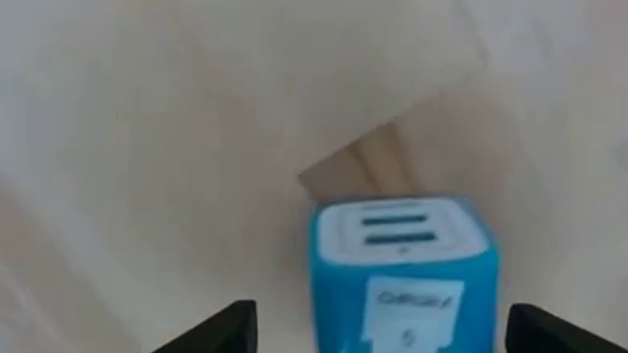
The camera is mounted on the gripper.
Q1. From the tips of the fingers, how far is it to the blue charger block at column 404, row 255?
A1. 2.9 cm away.

